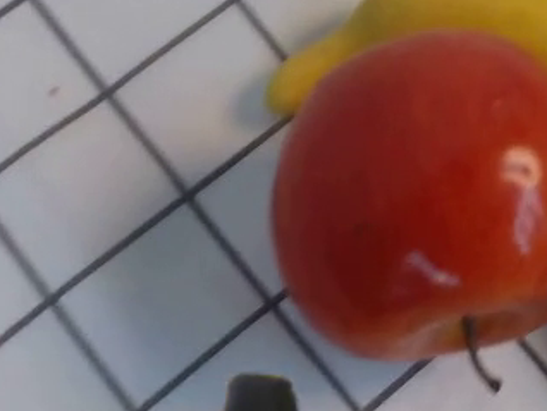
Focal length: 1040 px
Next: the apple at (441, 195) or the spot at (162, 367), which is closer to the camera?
The apple at (441, 195)
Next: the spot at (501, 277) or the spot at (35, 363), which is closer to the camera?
The spot at (501, 277)
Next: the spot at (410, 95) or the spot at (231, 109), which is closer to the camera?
The spot at (410, 95)
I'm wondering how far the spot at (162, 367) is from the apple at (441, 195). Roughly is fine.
Approximately 11 centimetres
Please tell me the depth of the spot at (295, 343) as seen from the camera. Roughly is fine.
Approximately 29 centimetres
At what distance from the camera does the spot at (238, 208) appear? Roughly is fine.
Approximately 30 centimetres
